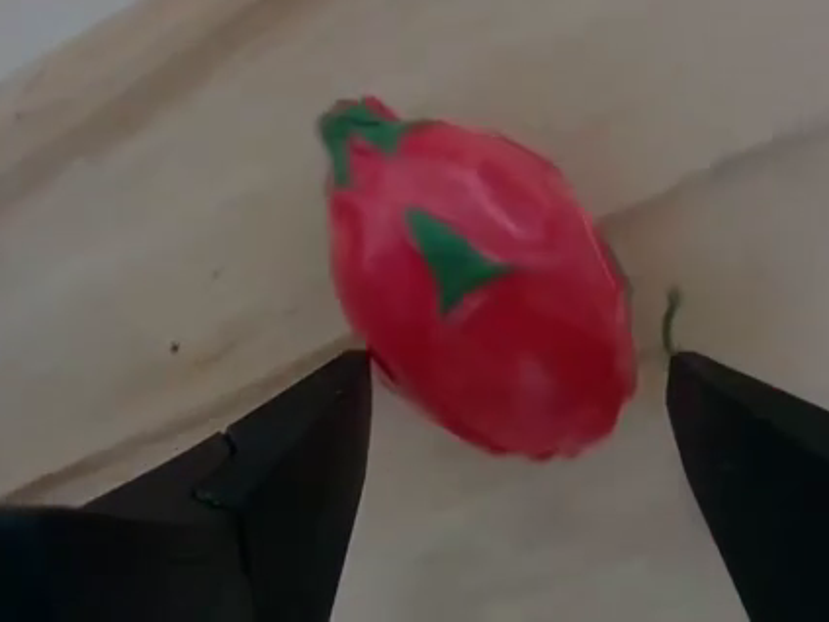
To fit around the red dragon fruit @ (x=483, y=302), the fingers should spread 0.05 m.
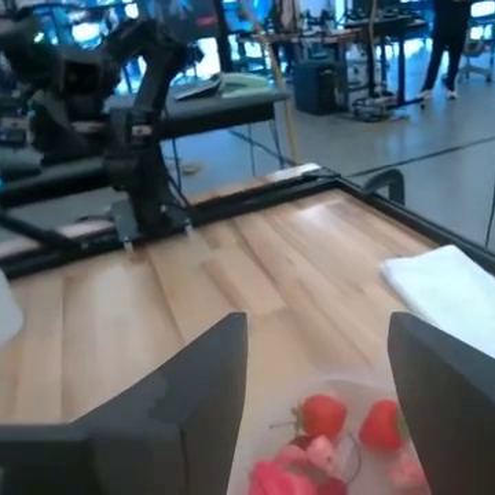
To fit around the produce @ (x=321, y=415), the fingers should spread 0.04 m.
